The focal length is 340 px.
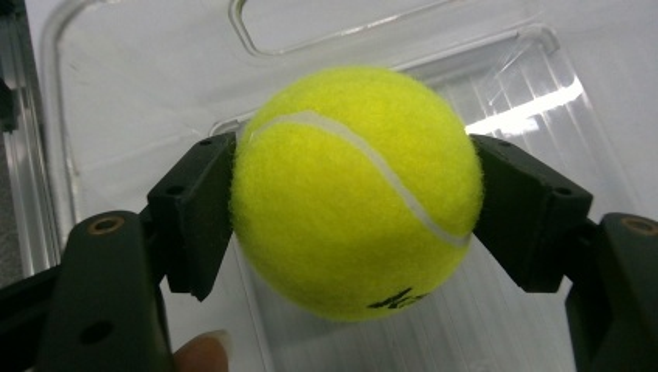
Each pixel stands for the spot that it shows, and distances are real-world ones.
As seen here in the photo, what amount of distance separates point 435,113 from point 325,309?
5.8 centimetres

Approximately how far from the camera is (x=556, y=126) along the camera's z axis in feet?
0.438

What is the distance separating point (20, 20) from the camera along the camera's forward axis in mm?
161

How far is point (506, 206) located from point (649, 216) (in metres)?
0.081

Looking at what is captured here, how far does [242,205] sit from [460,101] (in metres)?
0.100

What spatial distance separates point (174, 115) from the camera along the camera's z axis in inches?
5.83

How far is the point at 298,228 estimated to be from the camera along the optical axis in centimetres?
8.0

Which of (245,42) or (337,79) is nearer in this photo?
(337,79)

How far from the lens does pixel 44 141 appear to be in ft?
0.490

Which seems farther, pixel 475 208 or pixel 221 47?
pixel 221 47

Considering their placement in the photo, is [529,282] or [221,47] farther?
[221,47]

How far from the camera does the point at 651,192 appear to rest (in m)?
0.125

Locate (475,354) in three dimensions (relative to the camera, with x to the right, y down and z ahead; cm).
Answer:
(5.4, 6.1, 12.1)

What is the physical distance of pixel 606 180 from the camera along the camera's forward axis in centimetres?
12.8

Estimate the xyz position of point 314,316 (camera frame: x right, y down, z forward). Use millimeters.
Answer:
(-5, 50, 128)

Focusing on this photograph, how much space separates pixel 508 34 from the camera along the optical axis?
142 mm

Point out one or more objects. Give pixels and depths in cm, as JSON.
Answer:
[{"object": "yellow tennis ball", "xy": [353, 189], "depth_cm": 7.6}]
